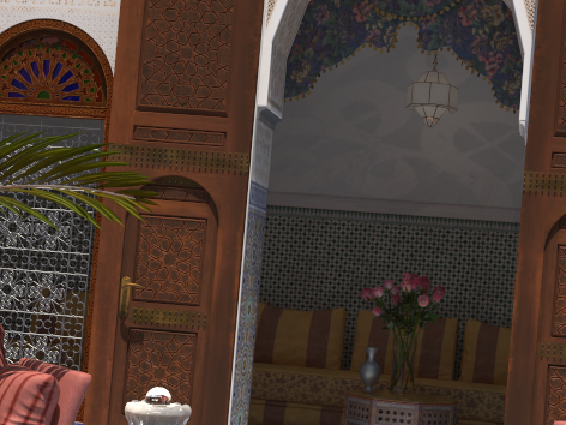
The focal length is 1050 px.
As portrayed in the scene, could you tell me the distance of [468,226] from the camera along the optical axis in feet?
20.8

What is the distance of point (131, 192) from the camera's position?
3.56 meters

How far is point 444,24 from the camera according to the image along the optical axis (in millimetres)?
4439

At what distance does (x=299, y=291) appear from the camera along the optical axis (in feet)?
21.4

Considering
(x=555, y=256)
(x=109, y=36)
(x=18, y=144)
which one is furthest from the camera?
(x=109, y=36)

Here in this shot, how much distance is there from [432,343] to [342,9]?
2.31 meters

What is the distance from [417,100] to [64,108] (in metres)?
1.90

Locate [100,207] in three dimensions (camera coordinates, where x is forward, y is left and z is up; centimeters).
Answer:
(347, 59, 1)

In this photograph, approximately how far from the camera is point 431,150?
253 inches

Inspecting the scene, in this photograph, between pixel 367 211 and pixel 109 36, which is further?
pixel 367 211

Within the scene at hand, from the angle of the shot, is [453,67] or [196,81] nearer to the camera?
[196,81]

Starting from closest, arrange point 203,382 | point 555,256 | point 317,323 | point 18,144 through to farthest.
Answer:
point 18,144 → point 555,256 → point 203,382 → point 317,323

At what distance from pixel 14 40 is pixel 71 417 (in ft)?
6.22

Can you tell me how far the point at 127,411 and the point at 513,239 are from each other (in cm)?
483

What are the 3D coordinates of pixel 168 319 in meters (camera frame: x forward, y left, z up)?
(4.21, 0.45, -0.43)

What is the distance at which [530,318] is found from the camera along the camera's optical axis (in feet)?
12.8

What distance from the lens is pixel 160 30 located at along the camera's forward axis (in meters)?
4.32

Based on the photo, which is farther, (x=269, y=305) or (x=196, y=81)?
(x=269, y=305)

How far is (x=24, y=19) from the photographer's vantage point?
15.0ft

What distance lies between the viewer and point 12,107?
4.54 meters

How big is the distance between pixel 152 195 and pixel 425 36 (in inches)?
59.6

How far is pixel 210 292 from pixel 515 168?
2761mm

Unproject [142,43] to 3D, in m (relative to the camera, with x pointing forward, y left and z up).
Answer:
(4.33, 0.56, 0.67)
